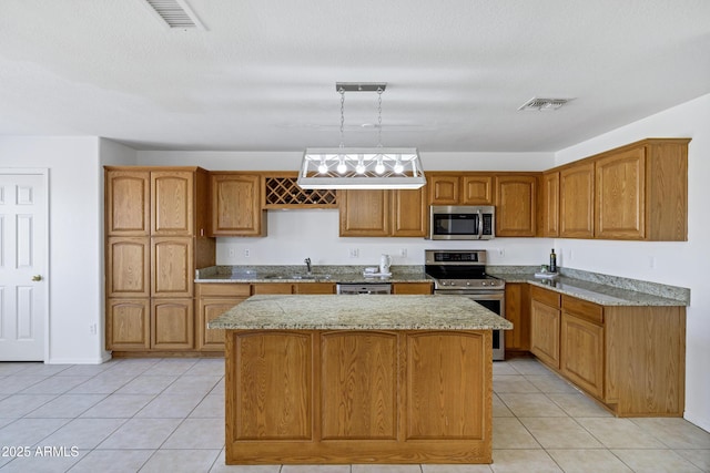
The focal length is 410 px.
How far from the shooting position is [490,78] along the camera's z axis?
106 inches

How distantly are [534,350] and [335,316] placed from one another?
295cm

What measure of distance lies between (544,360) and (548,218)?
1630mm

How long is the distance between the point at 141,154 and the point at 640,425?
19.2 feet

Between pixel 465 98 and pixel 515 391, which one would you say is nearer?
pixel 465 98

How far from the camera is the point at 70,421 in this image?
10.3ft

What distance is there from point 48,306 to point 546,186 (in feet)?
19.1

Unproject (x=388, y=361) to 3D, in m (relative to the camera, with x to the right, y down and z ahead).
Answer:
(0.21, 0.78, 2.54)

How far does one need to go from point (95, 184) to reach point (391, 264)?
3.53m

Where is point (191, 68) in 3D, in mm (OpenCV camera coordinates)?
(-1023, -1054, 2539)

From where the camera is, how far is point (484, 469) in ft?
8.16

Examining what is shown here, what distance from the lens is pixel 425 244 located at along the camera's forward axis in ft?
17.3

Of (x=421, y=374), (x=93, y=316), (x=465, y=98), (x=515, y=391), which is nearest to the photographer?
(x=421, y=374)

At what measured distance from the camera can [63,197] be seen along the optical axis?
4445 millimetres

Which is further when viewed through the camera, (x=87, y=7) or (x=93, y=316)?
(x=93, y=316)

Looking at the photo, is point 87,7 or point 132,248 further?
point 132,248

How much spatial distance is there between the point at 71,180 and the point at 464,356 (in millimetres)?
4458

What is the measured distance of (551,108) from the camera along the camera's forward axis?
3.29 metres

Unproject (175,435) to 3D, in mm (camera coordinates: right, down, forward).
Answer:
(-1282, 1429, 2906)

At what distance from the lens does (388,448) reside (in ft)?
8.30

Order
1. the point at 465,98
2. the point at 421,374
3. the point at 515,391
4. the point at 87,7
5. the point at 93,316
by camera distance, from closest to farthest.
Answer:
the point at 87,7, the point at 421,374, the point at 465,98, the point at 515,391, the point at 93,316

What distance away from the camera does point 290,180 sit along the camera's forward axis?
496 cm

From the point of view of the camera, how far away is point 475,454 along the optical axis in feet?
8.32
